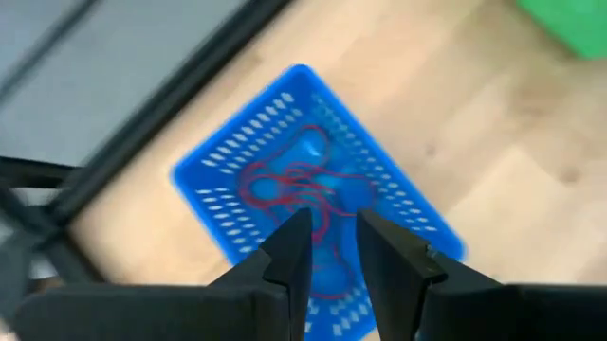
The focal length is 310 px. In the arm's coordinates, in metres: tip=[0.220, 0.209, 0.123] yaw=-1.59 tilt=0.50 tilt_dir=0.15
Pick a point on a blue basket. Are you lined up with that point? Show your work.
Blue basket: pixel (298, 103)
Where the gripper would land: (336, 222)
Offset right in the picture ≈ -0.025 m
Offset up in the picture ≈ 0.085 m
Picture right, in the arm's axes = (cos(yaw), sin(yaw)) = (cos(-1.59), sin(-1.59)) = (-0.019, -1.000)
Picture up, in the arm's axes = (-sin(yaw), cos(yaw)) = (1.000, -0.019)
Move = offset right × picture right + offset up × picture up = -0.025 × (-0.019, -1.000) + 0.085 × (1.000, -0.019) = (0.085, 0.023) m
Target = tip + move = (0.220, 0.209) + (0.085, 0.023) = (0.305, 0.232) m
Distance to move = √(0.085² + 0.023²) = 0.088 m
Lined up (within 0.02 m)? 0.088 ≥ 0.02, so no
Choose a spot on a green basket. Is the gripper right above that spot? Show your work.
Green basket: pixel (574, 18)
Where the gripper would land: (336, 222)
Offset right in the picture ≈ 0.160 m
Offset up in the picture ≈ 0.134 m
Picture right, in the arm's axes = (cos(yaw), sin(yaw)) = (cos(-1.59), sin(-1.59)) = (-0.019, -1.000)
Picture up, in the arm's axes = (-sin(yaw), cos(yaw)) = (1.000, -0.019)
Move = offset right × picture right + offset up × picture up = 0.160 × (-0.019, -1.000) + 0.134 × (1.000, -0.019) = (0.131, -0.163) m
Target = tip + move = (0.220, 0.209) + (0.131, -0.163) = (0.351, 0.046) m
Distance to move = √(0.131² + (-0.163)²) = 0.209 m
Lined up (within 0.02 m)? 0.209 ≥ 0.02, so no
